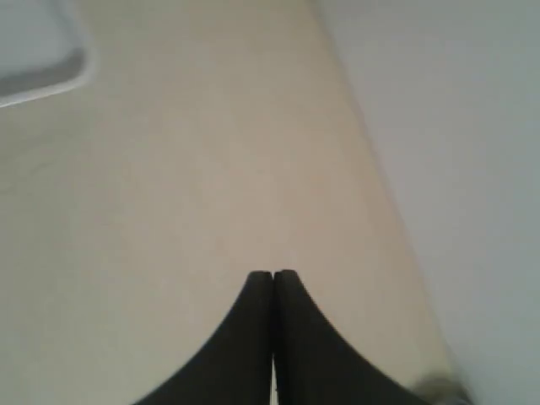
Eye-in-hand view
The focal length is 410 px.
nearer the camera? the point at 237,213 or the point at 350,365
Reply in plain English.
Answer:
Checking the point at 237,213 against the point at 350,365, the one with less depth is the point at 350,365.
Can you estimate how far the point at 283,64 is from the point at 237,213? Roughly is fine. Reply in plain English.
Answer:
The vector from the point at 237,213 to the point at 283,64 has a length of 16 cm.
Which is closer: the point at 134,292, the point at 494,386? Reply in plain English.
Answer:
Of the point at 134,292 and the point at 494,386, the lower depth value goes to the point at 134,292.
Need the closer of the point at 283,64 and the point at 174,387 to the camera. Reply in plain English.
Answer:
In this photo, of the point at 283,64 and the point at 174,387, the one closer to the camera is the point at 174,387.
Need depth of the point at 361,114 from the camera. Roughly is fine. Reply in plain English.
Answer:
The point at 361,114 sits 49 cm from the camera.
